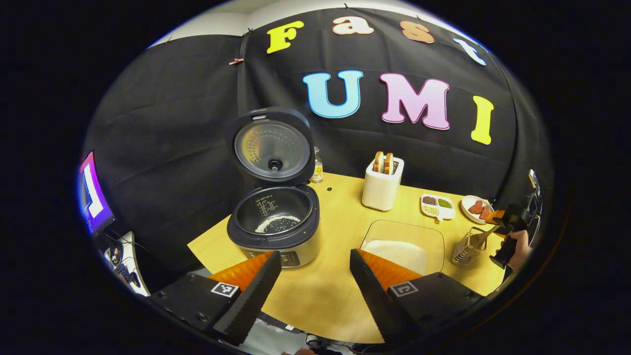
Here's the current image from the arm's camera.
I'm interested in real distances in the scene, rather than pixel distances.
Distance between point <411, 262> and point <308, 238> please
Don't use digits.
Twenty-eight centimetres.
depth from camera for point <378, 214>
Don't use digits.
Fifty-four centimetres.
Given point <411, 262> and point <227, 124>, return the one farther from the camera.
Point <227, 124>.
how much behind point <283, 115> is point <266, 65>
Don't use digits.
Forty-seven centimetres.
